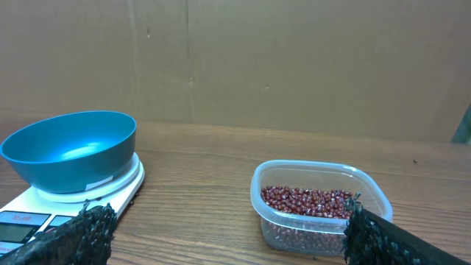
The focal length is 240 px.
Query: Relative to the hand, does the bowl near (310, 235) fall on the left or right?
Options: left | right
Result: right
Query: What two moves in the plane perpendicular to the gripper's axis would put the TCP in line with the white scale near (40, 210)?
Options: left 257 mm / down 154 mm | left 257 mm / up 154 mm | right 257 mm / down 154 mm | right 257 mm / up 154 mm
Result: left 257 mm / down 154 mm
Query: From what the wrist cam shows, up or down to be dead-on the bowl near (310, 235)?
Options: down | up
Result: down
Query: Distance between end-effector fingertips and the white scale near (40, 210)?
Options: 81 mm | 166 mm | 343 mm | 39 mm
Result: 343 mm
